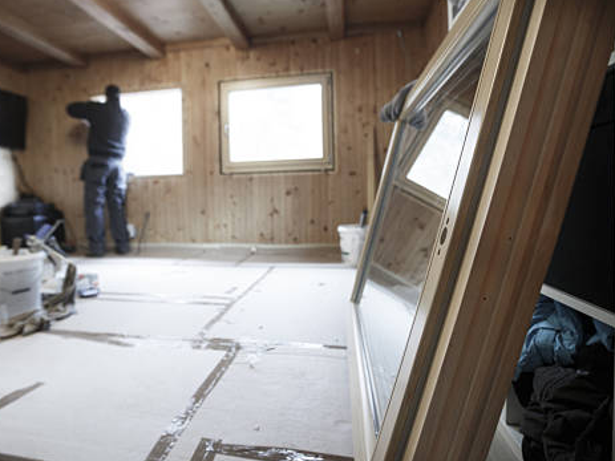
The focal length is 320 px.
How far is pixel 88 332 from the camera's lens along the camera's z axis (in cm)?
127

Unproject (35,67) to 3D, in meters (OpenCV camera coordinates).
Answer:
(-3.54, -2.12, 3.83)

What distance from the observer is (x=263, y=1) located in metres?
2.97

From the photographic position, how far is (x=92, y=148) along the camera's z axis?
3250 mm

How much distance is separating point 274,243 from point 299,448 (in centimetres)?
305

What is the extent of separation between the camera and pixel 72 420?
0.75m

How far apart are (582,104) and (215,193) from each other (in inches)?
144

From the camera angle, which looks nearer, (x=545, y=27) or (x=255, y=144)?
(x=545, y=27)

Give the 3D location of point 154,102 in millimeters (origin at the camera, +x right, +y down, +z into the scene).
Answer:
(-1887, -1568, 3759)

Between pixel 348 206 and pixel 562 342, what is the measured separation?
9.79 ft

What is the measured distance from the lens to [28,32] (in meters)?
3.02

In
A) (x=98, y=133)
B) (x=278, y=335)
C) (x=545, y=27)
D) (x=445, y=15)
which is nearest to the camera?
(x=545, y=27)

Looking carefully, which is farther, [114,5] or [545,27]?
[114,5]

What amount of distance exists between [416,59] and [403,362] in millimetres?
3677

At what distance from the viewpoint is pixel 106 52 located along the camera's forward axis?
3708 mm

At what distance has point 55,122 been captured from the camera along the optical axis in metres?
3.84

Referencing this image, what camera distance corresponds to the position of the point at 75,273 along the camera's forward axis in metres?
1.58

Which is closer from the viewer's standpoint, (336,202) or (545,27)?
(545,27)

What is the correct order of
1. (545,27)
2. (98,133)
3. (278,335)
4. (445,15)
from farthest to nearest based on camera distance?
(98,133) > (445,15) > (278,335) > (545,27)

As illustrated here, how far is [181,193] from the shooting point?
3.76 metres

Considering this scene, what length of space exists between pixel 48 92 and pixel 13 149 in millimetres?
850

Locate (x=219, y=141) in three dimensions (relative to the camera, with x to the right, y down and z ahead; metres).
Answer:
(-1.04, -1.05, 3.67)

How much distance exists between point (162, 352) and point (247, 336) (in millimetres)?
320
